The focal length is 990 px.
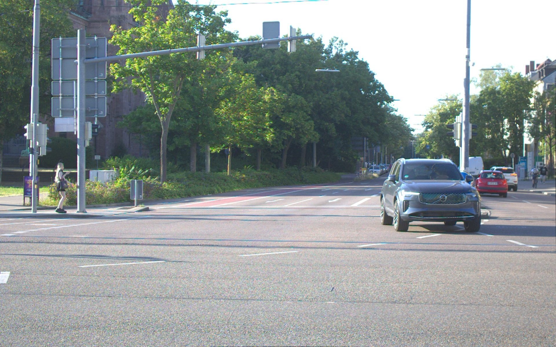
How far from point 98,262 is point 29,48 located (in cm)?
5342

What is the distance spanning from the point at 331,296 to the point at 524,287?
8.92ft

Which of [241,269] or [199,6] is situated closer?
[241,269]

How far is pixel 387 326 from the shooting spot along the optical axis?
29.9 feet

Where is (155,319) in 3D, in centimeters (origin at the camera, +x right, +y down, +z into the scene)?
(-113, 140, 929)

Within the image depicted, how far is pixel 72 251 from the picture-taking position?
16.9m

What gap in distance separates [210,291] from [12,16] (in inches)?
2301

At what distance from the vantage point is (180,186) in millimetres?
55747

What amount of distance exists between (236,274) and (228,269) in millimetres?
485

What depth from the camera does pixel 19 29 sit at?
66079 mm

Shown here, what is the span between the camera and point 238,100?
215 feet

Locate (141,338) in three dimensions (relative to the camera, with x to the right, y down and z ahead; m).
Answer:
(-1.14, 1.42, 8.39)

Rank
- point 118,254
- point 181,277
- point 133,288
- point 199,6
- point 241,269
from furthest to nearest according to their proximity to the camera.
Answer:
1. point 199,6
2. point 118,254
3. point 241,269
4. point 181,277
5. point 133,288

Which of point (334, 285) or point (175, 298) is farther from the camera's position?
point (334, 285)

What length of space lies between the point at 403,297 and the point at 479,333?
2.25m

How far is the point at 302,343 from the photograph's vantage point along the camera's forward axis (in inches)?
324

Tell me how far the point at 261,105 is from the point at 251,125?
1.66 meters

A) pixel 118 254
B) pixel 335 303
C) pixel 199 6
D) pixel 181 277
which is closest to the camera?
pixel 335 303

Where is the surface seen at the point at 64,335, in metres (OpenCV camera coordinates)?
(-1.84, 1.43, 8.62)

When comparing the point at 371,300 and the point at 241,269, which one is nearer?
the point at 371,300

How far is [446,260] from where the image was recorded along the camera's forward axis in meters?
15.9

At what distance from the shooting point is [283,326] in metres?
8.93

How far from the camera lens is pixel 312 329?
29.0ft
